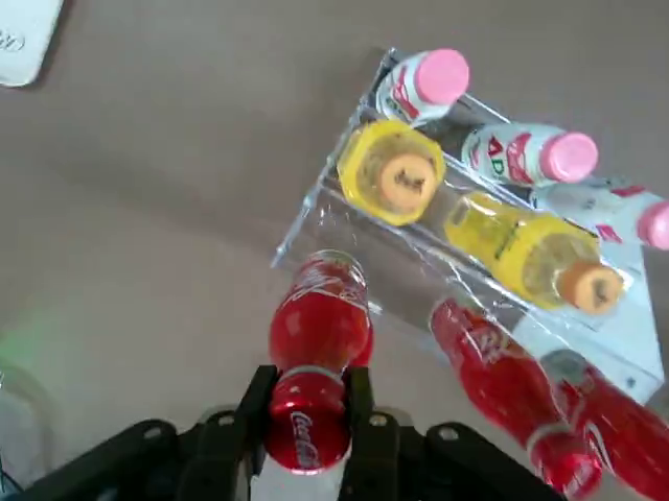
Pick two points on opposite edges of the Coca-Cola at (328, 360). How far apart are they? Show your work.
Physical size ≈ 4.0 cm
Endpoints: (272, 359), (367, 362)
Size in the image = √((367 - 272)² + (362 - 359)²) = 95 px
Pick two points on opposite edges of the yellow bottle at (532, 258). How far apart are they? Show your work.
Physical size ≈ 5.9 cm
Endpoints: (515, 293), (553, 217)
Size in the image = √((553 - 515)² + (293 - 217)²) = 85 px
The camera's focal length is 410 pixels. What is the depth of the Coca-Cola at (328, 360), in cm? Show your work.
Distance from the camera = focal length · physical size / size in the image = 410 · 4.0 / 95 = 17.3 cm
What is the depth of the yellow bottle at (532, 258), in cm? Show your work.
Distance from the camera = focal length · physical size / size in the image = 410 · 5.9 / 85 = 28.5 cm
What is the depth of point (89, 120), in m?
0.50
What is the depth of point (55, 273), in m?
0.55
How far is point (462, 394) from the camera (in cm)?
59.5
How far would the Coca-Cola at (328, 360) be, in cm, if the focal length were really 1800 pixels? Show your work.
Distance from the camera = focal length · physical size / size in the image = 1800 · 4.0 / 95 = 75.8 cm
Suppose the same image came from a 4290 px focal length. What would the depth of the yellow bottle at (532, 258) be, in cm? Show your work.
Distance from the camera = focal length · physical size / size in the image = 4290 · 5.9 / 85 = 297.8 cm
